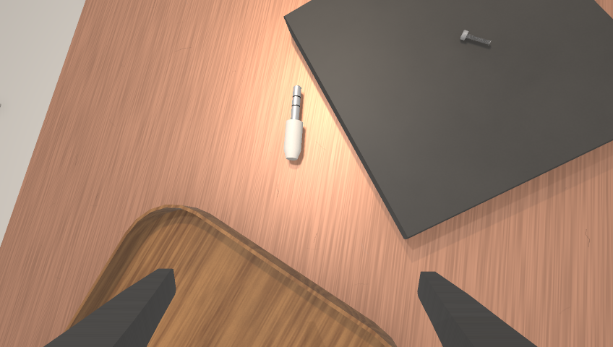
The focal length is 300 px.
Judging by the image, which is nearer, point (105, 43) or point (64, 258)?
point (64, 258)

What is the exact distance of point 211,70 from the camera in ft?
0.865

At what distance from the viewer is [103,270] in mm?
223

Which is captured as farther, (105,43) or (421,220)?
(105,43)

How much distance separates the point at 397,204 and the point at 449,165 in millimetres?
39

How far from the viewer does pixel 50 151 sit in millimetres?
284

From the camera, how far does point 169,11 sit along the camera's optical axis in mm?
289

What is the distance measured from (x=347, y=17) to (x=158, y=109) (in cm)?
17.9

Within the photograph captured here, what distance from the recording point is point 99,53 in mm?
298

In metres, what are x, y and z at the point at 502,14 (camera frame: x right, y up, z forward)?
(0.128, 0.104, 0.195)

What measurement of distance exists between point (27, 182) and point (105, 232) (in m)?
0.106

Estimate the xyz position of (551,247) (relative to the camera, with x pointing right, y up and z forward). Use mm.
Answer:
(149, -45, 182)

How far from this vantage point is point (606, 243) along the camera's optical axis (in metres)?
0.176

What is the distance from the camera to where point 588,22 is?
0.600 feet

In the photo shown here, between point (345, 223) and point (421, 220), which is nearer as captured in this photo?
point (421, 220)

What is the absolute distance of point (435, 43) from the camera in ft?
0.659

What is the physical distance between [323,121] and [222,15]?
5.71 inches
